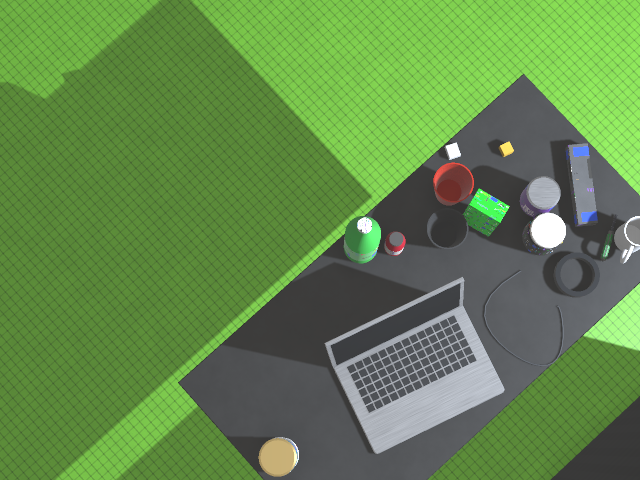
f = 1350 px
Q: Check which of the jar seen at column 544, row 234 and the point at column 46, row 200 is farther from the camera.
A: the point at column 46, row 200
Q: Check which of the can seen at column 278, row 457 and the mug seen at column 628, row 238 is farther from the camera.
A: the mug
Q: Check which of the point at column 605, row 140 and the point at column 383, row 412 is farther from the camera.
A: the point at column 605, row 140
